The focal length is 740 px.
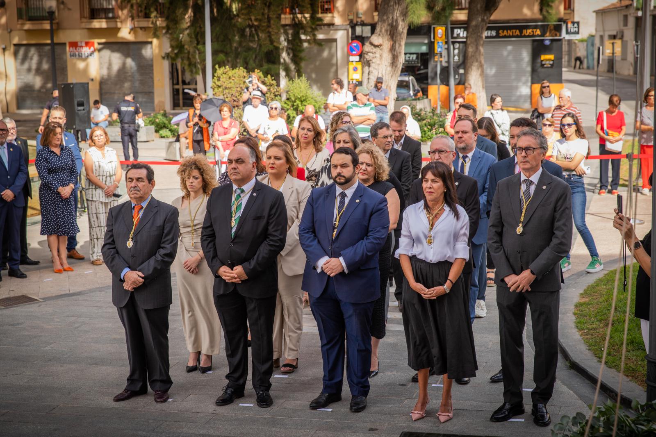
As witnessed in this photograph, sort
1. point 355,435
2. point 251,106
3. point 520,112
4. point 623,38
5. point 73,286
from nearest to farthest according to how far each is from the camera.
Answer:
point 355,435 < point 73,286 < point 251,106 < point 520,112 < point 623,38

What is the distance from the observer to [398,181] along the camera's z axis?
7.21 metres

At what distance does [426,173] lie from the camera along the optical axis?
5574 millimetres

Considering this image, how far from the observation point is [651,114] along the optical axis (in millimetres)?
13086

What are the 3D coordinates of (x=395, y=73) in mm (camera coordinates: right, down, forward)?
(2137, -4604, 23594)

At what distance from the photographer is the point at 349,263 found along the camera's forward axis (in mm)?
5531

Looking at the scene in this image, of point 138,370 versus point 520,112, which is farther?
point 520,112

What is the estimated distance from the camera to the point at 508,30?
1481 inches

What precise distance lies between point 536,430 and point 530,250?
125cm

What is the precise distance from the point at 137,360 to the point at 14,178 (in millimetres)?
5123

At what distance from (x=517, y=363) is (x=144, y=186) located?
125 inches

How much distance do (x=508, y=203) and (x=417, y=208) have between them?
2.17 ft

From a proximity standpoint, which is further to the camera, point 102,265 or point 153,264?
point 102,265

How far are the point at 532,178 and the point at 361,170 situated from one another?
1542 mm

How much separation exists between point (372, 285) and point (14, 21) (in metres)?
42.5

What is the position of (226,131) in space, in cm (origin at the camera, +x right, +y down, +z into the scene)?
(-218, -186, 1592)

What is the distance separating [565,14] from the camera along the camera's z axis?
126 ft

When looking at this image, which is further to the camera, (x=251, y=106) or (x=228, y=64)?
(x=228, y=64)

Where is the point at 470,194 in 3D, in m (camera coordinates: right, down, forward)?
(1.29, -0.22, 6.71)

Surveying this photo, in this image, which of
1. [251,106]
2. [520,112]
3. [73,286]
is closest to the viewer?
[73,286]

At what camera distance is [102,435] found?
5254 millimetres

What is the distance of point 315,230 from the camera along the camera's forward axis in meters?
5.81

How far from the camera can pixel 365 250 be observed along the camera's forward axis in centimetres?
555
